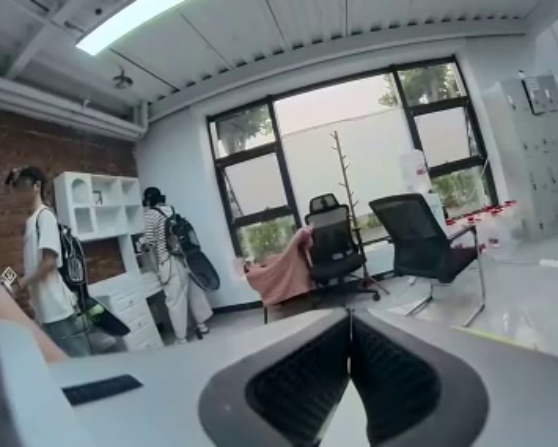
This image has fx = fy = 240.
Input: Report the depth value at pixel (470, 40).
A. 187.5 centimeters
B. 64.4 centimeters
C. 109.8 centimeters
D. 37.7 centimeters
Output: A. 187.5 centimeters
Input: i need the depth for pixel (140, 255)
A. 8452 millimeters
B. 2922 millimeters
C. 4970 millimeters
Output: B. 2922 millimeters
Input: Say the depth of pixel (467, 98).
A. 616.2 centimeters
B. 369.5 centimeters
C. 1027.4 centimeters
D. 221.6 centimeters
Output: D. 221.6 centimeters
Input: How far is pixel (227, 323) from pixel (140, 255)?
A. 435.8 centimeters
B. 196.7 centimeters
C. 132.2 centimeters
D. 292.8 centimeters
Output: C. 132.2 centimeters
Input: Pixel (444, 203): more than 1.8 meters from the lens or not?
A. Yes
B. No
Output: A. Yes
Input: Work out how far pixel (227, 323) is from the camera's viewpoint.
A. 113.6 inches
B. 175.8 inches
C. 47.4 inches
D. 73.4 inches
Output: A. 113.6 inches
